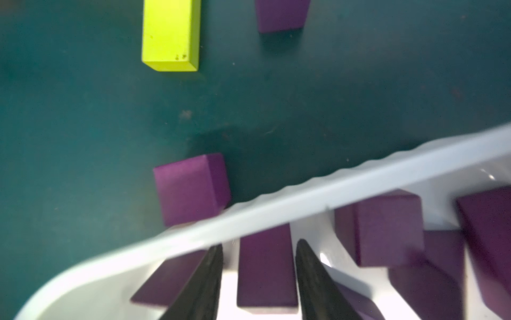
Is nudging the wooden block at 171,34 to the right in the camera frame the way to close the gap between it and the gripper? Answer: yes
Ranking the objects by how close they appear to the image's bottom edge, closest first, does the wooden block at 171,34 rank above the small purple brick at 378,224? Answer: no
For a person standing opposite the camera and facing it, which side of the purple oblong brick at 267,282 is the wooden block at 171,34 on from their point of view, left or right? Answer: right
If the small purple brick at 378,224 and the purple oblong brick at 267,282 traded places, would the purple oblong brick at 267,282 end up to the right or left of the small purple brick at 378,224? Answer: right
Poking the small purple brick at 378,224 so it moves away from the image's vertical centre line: left or right side? Answer: left
With a dark bar growing down from the image's top, would the purple oblong brick at 267,282 stay uncovered longer than the wooden block at 171,34? Answer: yes
